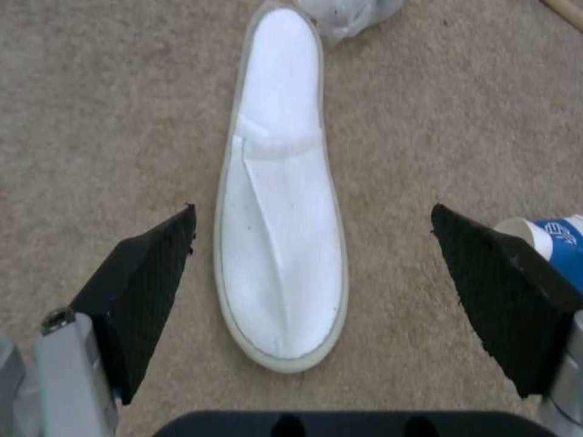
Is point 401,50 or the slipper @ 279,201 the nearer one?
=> the slipper @ 279,201
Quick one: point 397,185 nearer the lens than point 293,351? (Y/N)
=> N
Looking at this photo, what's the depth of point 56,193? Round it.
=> 24 centimetres
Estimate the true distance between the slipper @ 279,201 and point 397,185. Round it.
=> 14 centimetres
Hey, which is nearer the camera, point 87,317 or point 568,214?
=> point 87,317
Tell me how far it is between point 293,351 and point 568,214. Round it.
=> 36 centimetres
